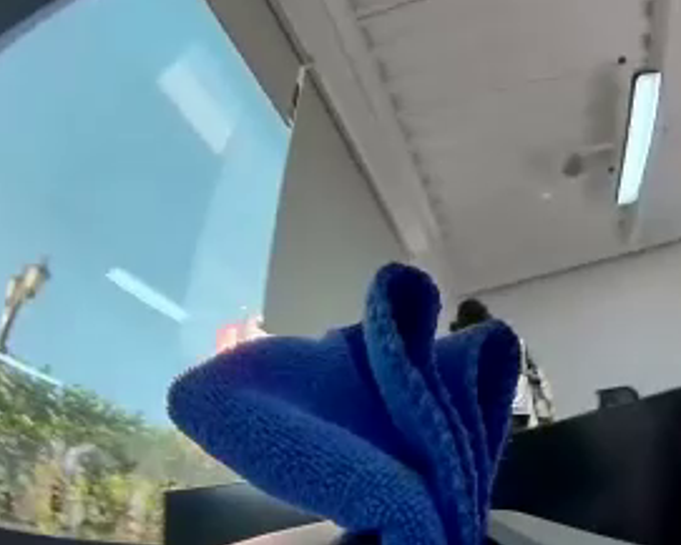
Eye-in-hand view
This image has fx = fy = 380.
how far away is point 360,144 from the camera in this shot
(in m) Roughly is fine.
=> 2.4 m
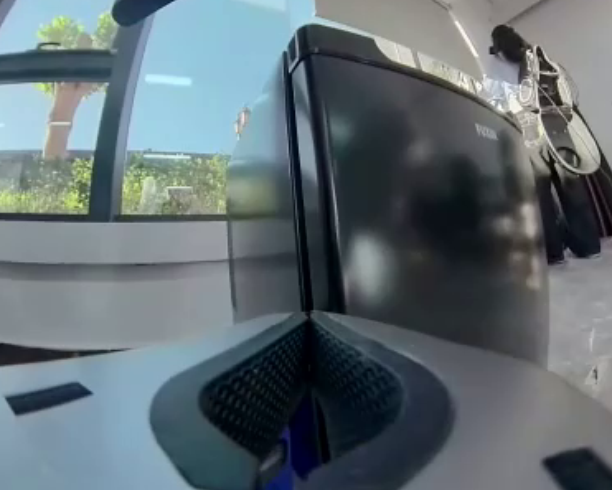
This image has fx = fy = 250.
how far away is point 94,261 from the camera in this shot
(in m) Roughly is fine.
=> 0.5 m
